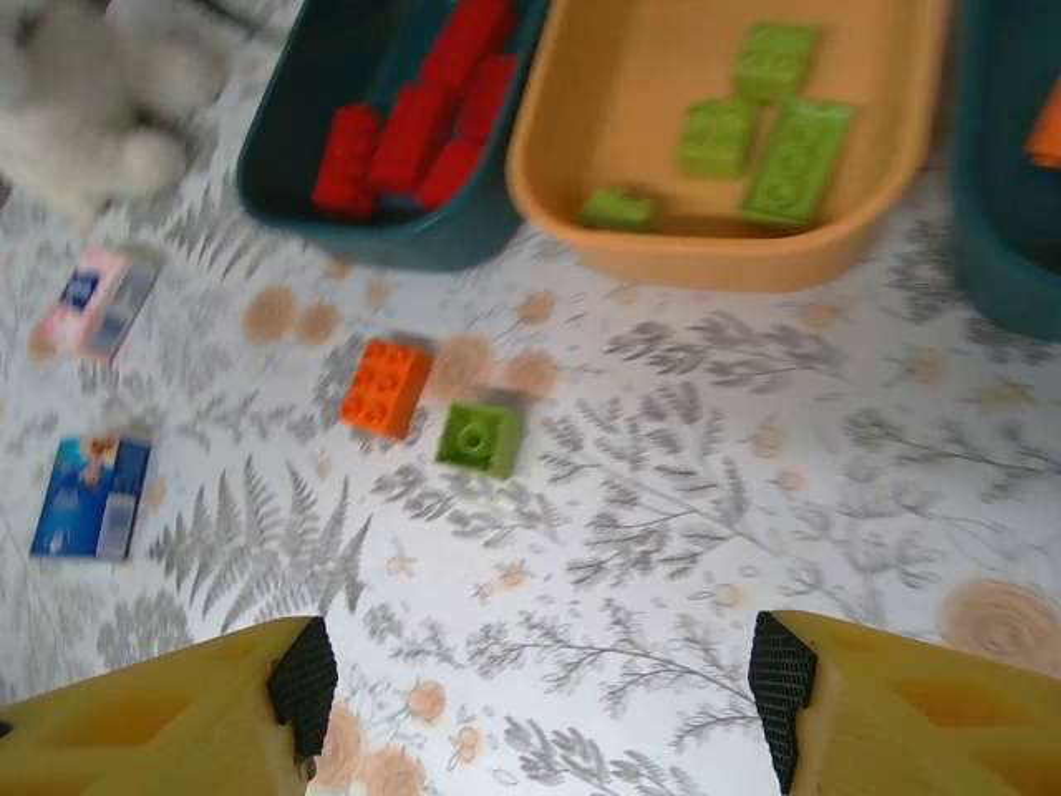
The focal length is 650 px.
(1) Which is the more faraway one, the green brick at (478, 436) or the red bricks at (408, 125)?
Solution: The red bricks
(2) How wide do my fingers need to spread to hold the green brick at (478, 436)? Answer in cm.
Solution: 3.7 cm
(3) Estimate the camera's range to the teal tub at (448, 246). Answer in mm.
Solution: 325 mm
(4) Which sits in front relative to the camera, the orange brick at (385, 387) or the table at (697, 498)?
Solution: The table
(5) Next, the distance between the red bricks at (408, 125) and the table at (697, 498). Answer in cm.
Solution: 27.0 cm
